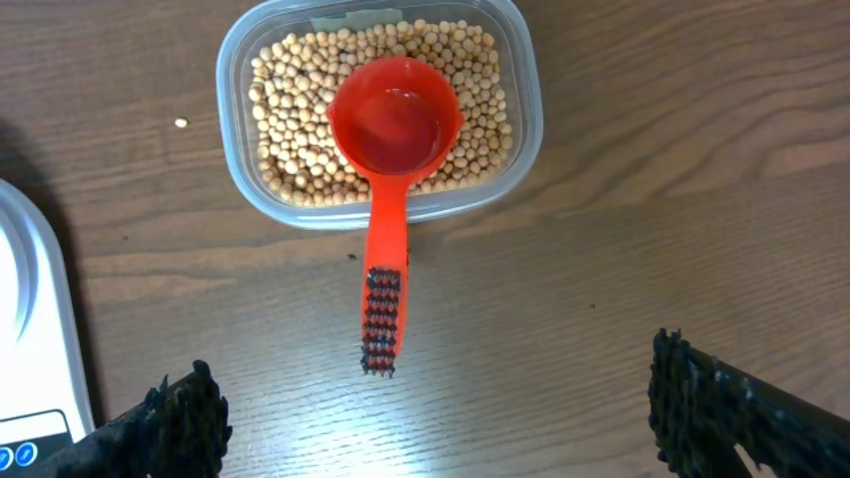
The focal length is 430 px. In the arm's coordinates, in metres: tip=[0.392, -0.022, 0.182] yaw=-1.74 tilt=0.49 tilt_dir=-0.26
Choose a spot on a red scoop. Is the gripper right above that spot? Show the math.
Red scoop: pixel (392, 120)
Going straight down, the gripper lands at: (409, 324)
Offset right in the picture ≈ -0.011 m
Offset up in the picture ≈ 0.104 m
Picture right, in the arm's axes = (cos(yaw), sin(yaw)) = (cos(-1.74), sin(-1.74)) = (-0.168, -0.986)
Picture up, in the arm's axes = (-sin(yaw), cos(yaw)) = (0.986, -0.168)
Move = offset right * picture right + offset up * picture up = -0.011 * (-0.168, -0.986) + 0.104 * (0.986, -0.168) = (0.104, -0.007) m
Target = tip + move = (0.392, -0.022) + (0.104, -0.007) = (0.496, -0.029) m
Distance to move = sqrt(0.104^2 + (-0.007)^2) = 0.104 m
Lined up (within 0.02 m)? 0.104 >= 0.02, so no
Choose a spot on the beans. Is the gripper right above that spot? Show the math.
Beans: pixel (287, 120)
Going straight down, the gripper lands at: (409, 324)
Offset right in the picture ≈ -0.067 m
Offset up in the picture ≈ 0.105 m
Picture right, in the arm's axes = (cos(yaw), sin(yaw)) = (cos(-1.74), sin(-1.74)) = (-0.168, -0.986)
Picture up, in the arm's axes = (-sin(yaw), cos(yaw)) = (0.986, -0.168)
Move = offset right * picture right + offset up * picture up = -0.067 * (-0.168, -0.986) + 0.105 * (0.986, -0.168) = (0.115, 0.048) m
Target = tip + move = (0.392, -0.022) + (0.115, 0.048) = (0.507, 0.026) m
Distance to move = sqrt(0.115^2 + 0.048^2) = 0.125 m
Lined up (within 0.02 m)? 0.125 >= 0.02, so no
